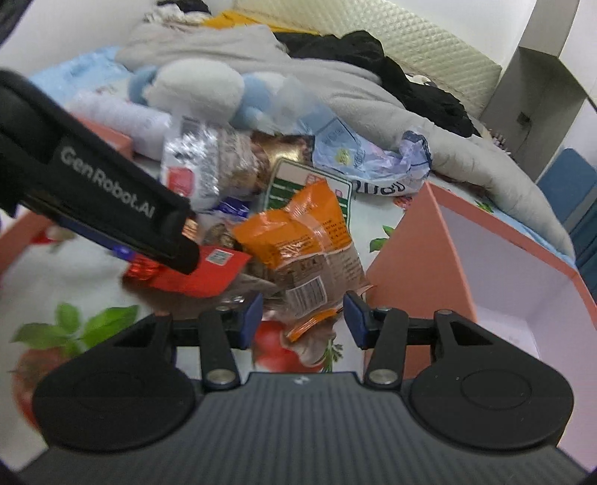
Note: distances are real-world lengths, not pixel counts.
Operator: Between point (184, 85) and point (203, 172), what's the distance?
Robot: It comes to 13.2 cm.
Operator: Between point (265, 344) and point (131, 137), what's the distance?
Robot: It comes to 27.6 cm.
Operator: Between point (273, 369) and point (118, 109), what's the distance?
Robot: It comes to 34.4 cm.
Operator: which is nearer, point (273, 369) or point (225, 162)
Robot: Point (273, 369) is nearer.
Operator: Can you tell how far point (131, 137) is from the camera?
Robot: Roughly 27.2 cm from the viewpoint.
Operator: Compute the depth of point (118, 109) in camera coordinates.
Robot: Looks like 27.0 cm.
